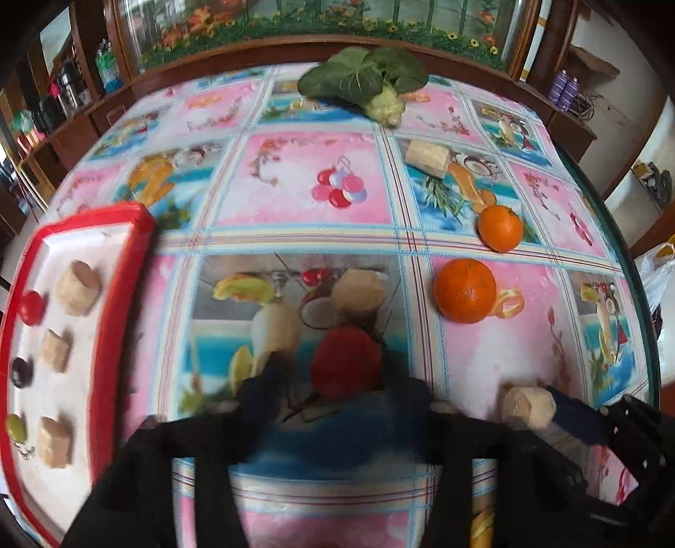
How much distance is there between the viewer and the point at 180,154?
0.667ft

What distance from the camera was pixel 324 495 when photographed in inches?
3.73

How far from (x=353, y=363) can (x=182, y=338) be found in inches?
3.77

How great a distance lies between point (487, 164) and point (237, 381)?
0.291 meters

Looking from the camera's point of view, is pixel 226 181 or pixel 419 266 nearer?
pixel 419 266

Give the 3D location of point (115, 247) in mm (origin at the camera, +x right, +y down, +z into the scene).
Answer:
(-172, -34, 149)

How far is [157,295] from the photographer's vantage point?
0.136m

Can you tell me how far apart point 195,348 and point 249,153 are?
170 millimetres

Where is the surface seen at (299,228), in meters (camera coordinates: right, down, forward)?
(-0.022, -0.039, 0.160)

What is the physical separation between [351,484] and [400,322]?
8.8cm

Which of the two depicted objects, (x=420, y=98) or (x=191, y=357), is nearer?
(x=191, y=357)

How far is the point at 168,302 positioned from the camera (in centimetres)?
13.4

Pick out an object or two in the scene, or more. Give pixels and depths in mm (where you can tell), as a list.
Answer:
- leafy green vegetable [371, 80]: 191 mm
- beige cut chunk [359, 290]: 121 mm
- red tray [126, 269]: 116 mm
- red tomato [346, 361]: 102 mm
- small tomato [31, 306]

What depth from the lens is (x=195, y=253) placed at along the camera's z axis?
0.150 meters

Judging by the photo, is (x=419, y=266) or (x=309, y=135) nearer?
(x=419, y=266)

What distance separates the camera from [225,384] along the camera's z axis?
0.117m

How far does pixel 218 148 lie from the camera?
204 mm

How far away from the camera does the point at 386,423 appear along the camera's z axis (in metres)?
0.112
